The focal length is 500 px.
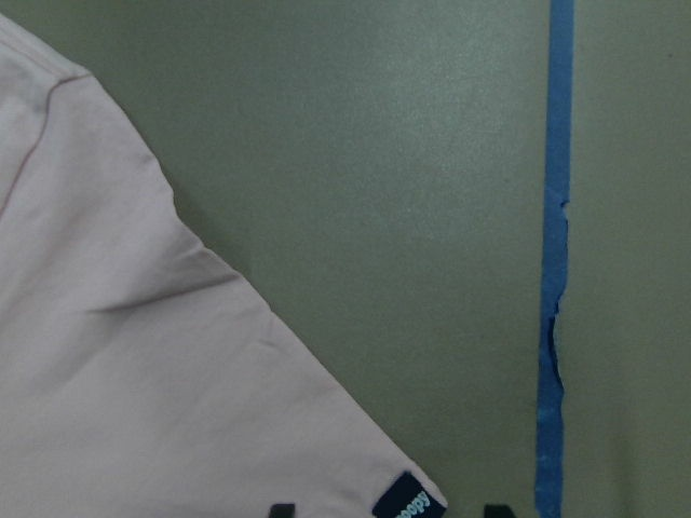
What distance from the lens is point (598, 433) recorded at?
186mm

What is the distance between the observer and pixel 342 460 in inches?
7.20

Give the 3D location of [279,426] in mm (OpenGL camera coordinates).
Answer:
(-25, -63, -184)

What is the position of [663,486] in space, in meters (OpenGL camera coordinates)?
(0.117, -0.085, -0.183)

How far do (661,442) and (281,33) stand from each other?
0.218m

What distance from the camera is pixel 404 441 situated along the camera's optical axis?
0.607ft

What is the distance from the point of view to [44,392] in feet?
0.606

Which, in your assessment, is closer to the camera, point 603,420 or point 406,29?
point 603,420

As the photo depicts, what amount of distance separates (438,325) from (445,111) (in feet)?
0.283

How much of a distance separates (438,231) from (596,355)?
7.6 cm

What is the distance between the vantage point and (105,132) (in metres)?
0.199

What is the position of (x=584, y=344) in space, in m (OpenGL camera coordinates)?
(0.091, -0.033, -0.190)

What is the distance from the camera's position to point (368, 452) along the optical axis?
0.601 ft

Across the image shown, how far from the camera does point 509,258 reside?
0.195m

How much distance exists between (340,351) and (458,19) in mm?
145

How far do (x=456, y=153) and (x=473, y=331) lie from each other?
2.80 inches

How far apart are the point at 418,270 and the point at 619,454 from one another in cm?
10.0

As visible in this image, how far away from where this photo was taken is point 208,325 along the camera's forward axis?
190 mm

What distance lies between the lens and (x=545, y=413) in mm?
187
